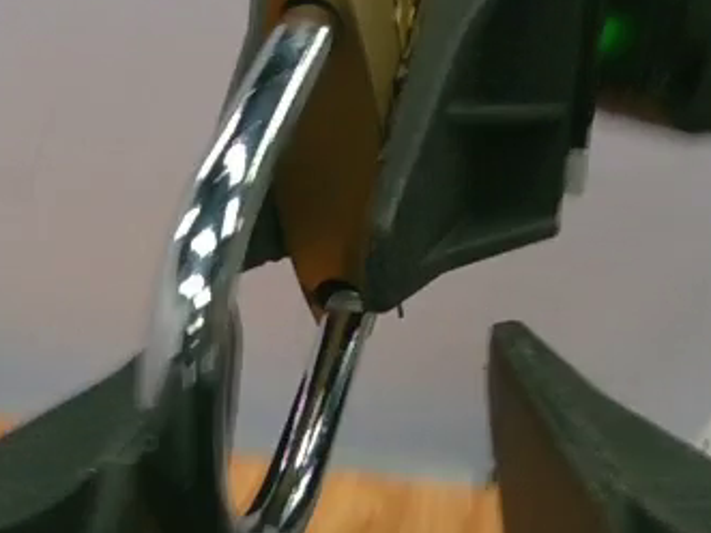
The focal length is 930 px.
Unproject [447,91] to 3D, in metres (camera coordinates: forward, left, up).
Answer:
(0.136, -0.014, 0.026)

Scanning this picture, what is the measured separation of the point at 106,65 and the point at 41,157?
0.11 metres

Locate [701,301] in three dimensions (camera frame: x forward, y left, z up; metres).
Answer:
(0.783, -0.293, -0.029)

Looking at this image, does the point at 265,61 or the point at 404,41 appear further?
the point at 404,41

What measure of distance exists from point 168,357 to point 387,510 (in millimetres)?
680

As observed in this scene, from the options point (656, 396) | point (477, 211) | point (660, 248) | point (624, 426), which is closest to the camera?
point (624, 426)

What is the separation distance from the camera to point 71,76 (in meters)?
0.80

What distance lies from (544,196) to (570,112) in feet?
0.06

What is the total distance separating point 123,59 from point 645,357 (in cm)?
52.0

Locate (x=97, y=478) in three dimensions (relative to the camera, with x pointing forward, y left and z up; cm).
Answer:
(8.0, 2.2, -1.8)

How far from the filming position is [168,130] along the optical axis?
0.81m

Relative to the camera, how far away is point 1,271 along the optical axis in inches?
34.98

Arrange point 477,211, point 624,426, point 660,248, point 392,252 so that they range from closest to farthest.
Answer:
1. point 624,426
2. point 392,252
3. point 477,211
4. point 660,248

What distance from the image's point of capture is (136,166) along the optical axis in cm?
82.5

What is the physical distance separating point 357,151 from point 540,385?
3.9 centimetres

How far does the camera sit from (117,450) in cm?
8.8

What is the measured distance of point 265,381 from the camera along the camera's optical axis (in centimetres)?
88.5

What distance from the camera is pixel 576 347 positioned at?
819 millimetres

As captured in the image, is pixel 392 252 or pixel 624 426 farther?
pixel 392 252

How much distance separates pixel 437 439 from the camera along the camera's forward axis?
0.88 m

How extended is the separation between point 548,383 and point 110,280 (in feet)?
2.63

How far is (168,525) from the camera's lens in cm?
10.6
